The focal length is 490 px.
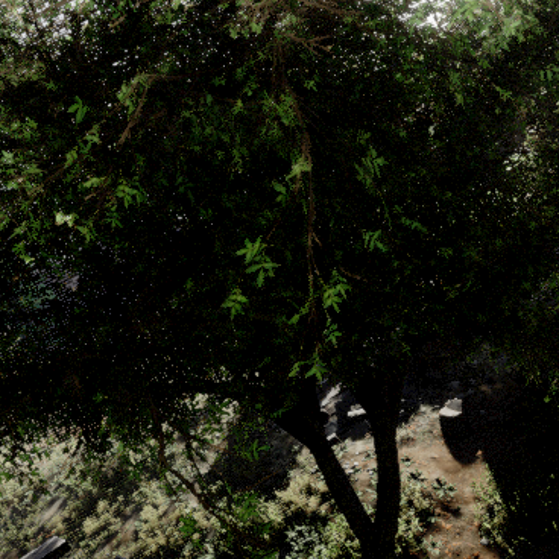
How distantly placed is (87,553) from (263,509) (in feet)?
12.3

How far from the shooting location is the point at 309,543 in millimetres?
7689

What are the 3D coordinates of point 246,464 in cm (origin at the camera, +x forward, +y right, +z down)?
(1025, -61, 386)

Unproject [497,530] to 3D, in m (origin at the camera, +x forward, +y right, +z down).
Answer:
(6.54, 3.13, 3.59)

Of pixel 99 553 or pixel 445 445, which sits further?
pixel 99 553

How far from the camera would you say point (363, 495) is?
8.16 m

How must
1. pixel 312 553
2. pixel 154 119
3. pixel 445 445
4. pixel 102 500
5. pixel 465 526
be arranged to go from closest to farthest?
pixel 154 119 < pixel 465 526 < pixel 312 553 < pixel 445 445 < pixel 102 500

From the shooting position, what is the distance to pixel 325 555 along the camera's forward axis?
7.49m

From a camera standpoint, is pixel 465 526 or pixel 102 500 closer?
pixel 465 526

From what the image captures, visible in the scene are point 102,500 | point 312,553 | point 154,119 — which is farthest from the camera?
point 102,500

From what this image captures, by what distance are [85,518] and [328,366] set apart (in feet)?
31.2

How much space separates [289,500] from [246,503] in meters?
6.64

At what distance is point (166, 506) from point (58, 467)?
4598 millimetres

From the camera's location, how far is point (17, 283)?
13.6 ft

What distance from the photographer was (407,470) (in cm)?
812

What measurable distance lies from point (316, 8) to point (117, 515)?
35.6ft

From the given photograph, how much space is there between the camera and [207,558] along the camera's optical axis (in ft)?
26.5

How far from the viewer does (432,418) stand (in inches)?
385

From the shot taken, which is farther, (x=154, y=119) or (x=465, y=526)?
(x=465, y=526)

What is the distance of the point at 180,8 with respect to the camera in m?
1.83

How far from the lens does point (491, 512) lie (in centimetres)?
707

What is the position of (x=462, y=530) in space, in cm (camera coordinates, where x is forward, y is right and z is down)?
(694, 277, 377)

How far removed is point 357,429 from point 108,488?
19.3 feet
